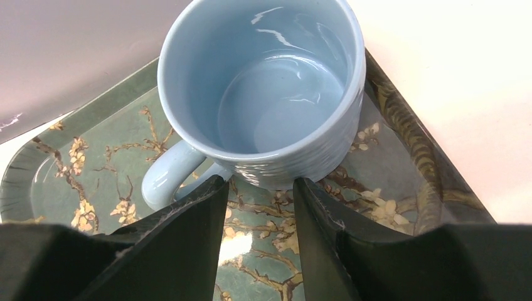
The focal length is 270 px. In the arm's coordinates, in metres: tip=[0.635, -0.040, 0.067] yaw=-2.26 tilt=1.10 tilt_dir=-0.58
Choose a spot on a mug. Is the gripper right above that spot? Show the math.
Mug: at (261, 69)
Where the gripper would land: (259, 182)
Error right in the picture ≈ -0.001 m
Error up in the picture ≈ 0.070 m
Picture right, in the arm's axes = (cos(yaw), sin(yaw)) = (cos(-2.26), sin(-2.26)) = (-0.636, -0.772)
Picture up, in the arm's axes = (-sin(yaw), cos(yaw)) = (0.772, -0.636)
Move = error right × picture right + error up × picture up = -0.001 × (-0.636, -0.772) + 0.070 × (0.772, -0.636) = (0.055, -0.044) m
New position = tip + move = (0.635, -0.040) + (0.055, -0.044) = (0.690, -0.084) m
Distance to move = √(0.055² + (-0.044)²) = 0.070 m
Lined up (within 0.02 m)? 0.070 ≥ 0.02, so no
